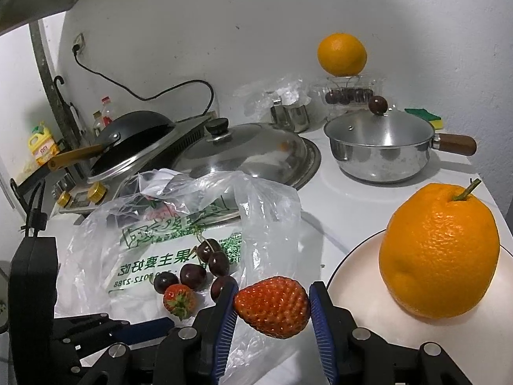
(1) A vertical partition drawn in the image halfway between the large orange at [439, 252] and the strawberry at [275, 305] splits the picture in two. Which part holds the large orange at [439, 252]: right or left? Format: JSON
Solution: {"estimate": "right"}
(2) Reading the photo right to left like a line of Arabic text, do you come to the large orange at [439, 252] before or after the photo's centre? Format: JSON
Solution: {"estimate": "before"}
